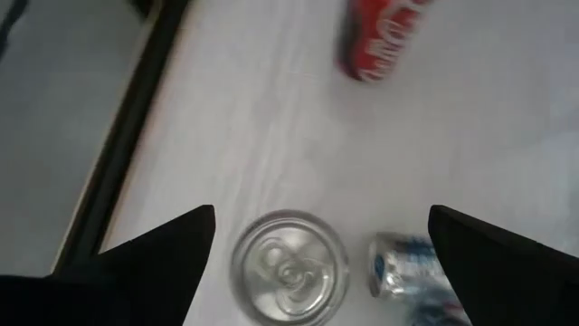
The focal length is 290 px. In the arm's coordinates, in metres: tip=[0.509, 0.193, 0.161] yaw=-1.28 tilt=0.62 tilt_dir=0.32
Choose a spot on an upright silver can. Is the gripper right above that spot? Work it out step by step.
Upright silver can: at (289, 265)
Going straight down, the gripper lands at: (314, 224)
Gap right in the image ≈ -0.013 m
Gap up in the image ≈ -0.019 m
Image right, in the arm's axes = (cos(yaw), sin(yaw)) = (cos(-1.28), sin(-1.28)) = (0.287, -0.958)
Image up, in the arm's axes = (-sin(yaw), cos(yaw)) = (0.958, 0.287)
Move = gap right · image right + gap up · image up = -0.013 · (0.287, -0.958) + (-0.019) · (0.958, 0.287) = (-0.022, 0.007) m
Goal = tip + move = (0.509, 0.193) + (-0.022, 0.007) = (0.487, 0.200) m
Distance to move = √((-0.022)² + 0.007²) = 0.023 m
Lined up (within 0.02 m)? 0.023 ≥ 0.02, so no
